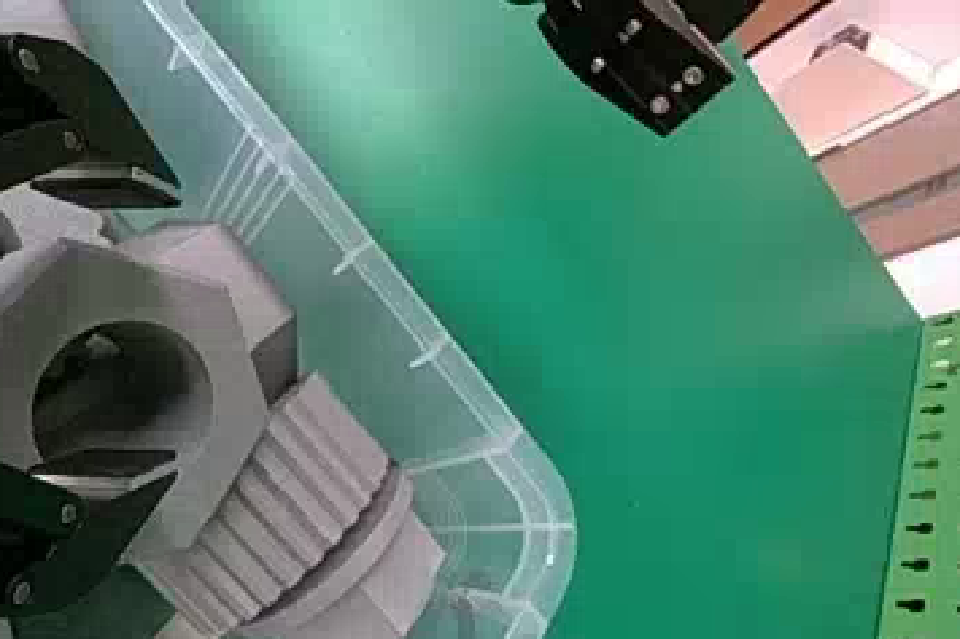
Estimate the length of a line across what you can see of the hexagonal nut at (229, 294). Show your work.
Real size ≈ 8.3 cm
Endpoints: (162, 224), (294, 362)
Apparent size = √((294 - 162)² + (362 - 224)²) = 191 px
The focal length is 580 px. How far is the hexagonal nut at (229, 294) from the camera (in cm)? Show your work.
Depth = focal length × real size / apparent size = 580 × 8.3 / 191 = 25.2 cm
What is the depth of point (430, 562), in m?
0.257
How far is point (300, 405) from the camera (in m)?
0.227
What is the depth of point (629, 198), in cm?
58.8
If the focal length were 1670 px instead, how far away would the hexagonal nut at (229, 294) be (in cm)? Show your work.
Depth = focal length × real size / apparent size = 1670 × 8.3 / 191 = 72.6 cm
